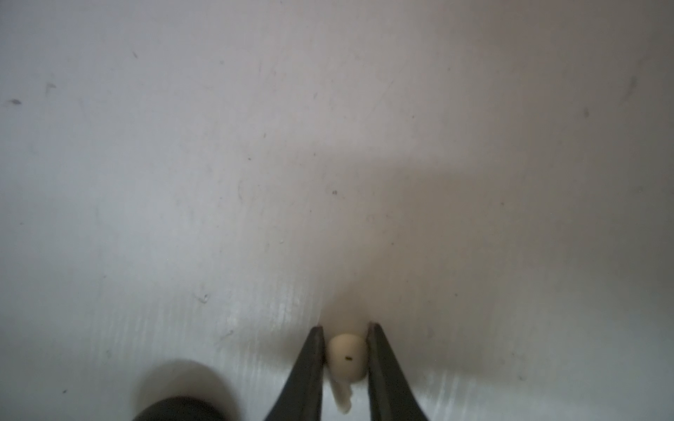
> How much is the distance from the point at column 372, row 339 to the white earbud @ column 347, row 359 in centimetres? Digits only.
1.3
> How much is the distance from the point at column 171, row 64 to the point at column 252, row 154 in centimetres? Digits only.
4.6
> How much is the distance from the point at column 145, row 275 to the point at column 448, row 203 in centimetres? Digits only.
12.7
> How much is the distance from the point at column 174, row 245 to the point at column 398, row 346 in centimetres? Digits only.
10.0
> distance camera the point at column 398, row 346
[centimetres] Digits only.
9.8
